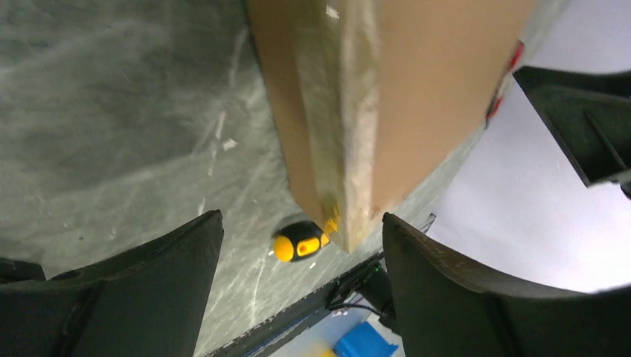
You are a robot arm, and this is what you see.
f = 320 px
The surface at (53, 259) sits 14.8 centimetres from the camera.
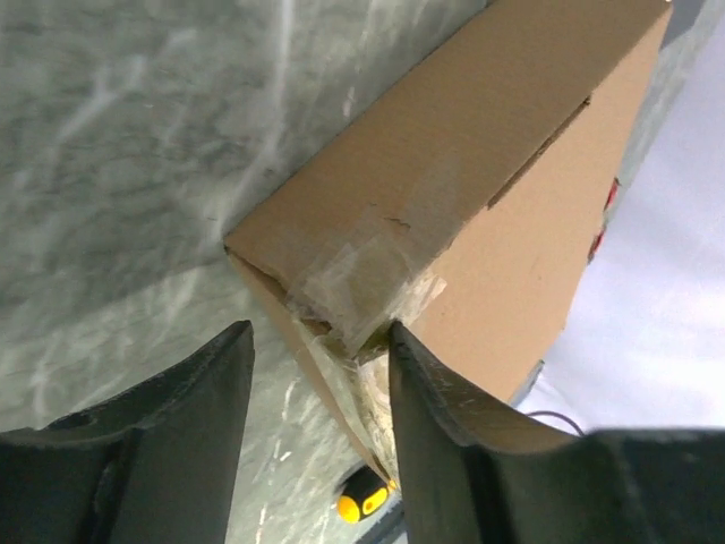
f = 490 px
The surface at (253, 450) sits 24.9 centimetres from the camera.
